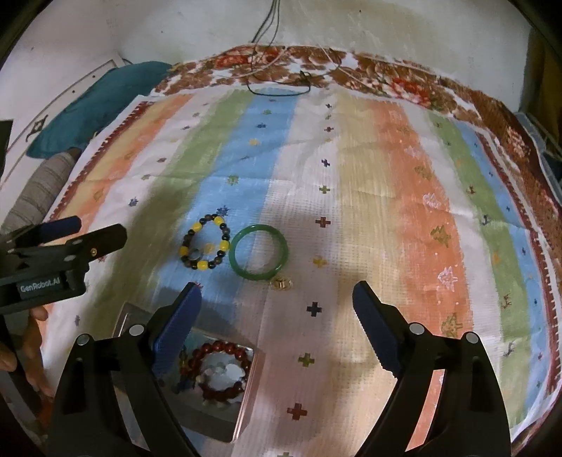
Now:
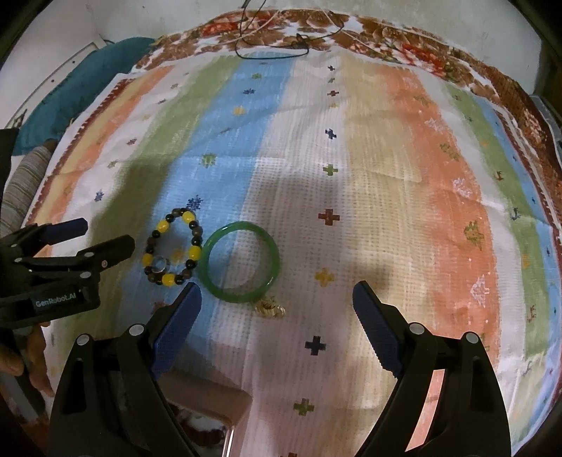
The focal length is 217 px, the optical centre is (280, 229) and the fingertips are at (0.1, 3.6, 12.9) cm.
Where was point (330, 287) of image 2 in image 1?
[324, 269]
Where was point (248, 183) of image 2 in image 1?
[264, 198]
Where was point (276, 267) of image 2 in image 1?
[285, 256]
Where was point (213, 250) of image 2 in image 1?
[238, 244]
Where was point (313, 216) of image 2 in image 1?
[311, 221]
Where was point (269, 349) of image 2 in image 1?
[280, 313]
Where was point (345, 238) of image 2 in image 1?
[334, 236]
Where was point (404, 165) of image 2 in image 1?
[382, 185]
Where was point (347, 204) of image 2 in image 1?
[336, 213]
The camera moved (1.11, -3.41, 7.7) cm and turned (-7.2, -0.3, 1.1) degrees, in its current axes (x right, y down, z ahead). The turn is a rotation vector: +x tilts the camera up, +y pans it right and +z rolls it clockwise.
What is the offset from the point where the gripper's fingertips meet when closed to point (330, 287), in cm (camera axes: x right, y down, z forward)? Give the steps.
In image 1: (324, 269)
Lens distortion: small
Corrected for the turn = (324, 269) rotated by (7.2, 0.3, -1.1) degrees = (325, 240)
Disparity in y = 240 - 287 = -47 px
Pixels from centre = 240 - 229 = 11 px
Depth = (focal length * move down - pixels from centre * move ahead) / disparity = (217 * (-3.41) - 11 * 7.7) / (-47) = (-739.97 - 84.7) / (-47) = -824.67 / (-47) = 17.5 cm
Right of the camera: about 4.3 cm
Down from the camera: about 4.9 cm
Offset = (right, down, depth) - fingertips = (4.3, 4.9, 17.5) - (0.1, 3.6, 12.9) = (4.2, 1.3, 4.6) cm
Between the fingers? no
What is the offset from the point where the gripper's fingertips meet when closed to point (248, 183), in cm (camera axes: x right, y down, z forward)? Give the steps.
In image 1: (264, 198)
Lens distortion: small
Corrected for the turn = (264, 198) rotated by (7.2, 0.3, -1.1) degrees = (264, 170)
Disparity in x = 264 - 248 = 16 px
Pixels from centre = 264 - 280 = -16 px
Depth = (focal length * move right - pixels from centre * move ahead) / disparity = (217 * 1.11 - (-16) * 7.7) / 16 = (240.87 - (-123.2)) / 16 = 364.07 / 16 = 22.8 cm
Right of the camera: about -3.4 cm
Down from the camera: about -5.0 cm
Offset = (right, down, depth) - fingertips = (-3.4, -5.0, 22.8) - (0.1, 3.6, 12.9) = (-3.5, -8.6, 9.9) cm
Between the fingers? no
